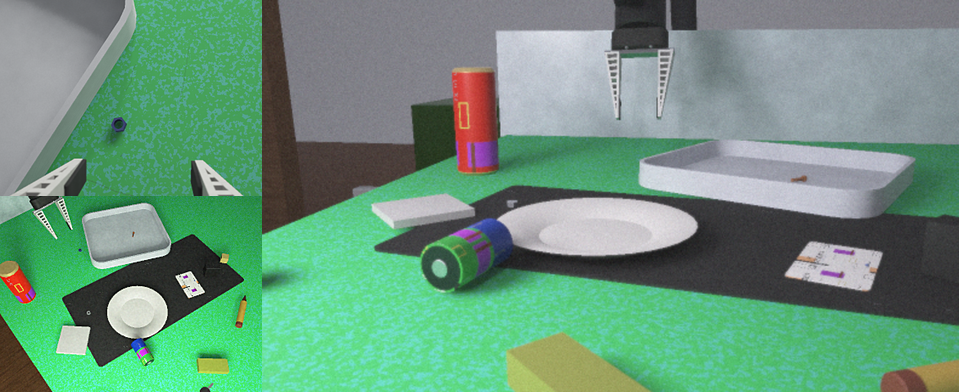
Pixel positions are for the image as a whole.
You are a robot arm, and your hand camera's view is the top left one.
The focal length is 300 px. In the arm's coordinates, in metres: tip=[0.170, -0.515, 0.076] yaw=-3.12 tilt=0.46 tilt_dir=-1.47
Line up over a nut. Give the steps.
Nut: at (117, 120)
Where the gripper would land: (148, 176)
Error right in the image ≈ -0.024 m
Error up in the image ≈ 0.039 m
Image right, in the arm's axes = (cos(yaw), sin(yaw)) = (cos(-3.12), sin(-3.12)) = (-1.000, -0.022)
Image up, in the arm's axes = (-sin(yaw), cos(yaw)) = (0.022, -1.000)
Move = error right · image right + error up · image up = -0.024 · (-1.000, -0.022) + 0.039 · (0.022, -1.000) = (0.025, -0.038) m
Target = tip + move = (0.170, -0.515) + (0.025, -0.038) = (0.195, -0.553) m
Length of the move = √(0.025² + (-0.038)²) = 0.045 m
Lined up before the move (within 0.02 m)? 0.045 ≥ 0.02, so no
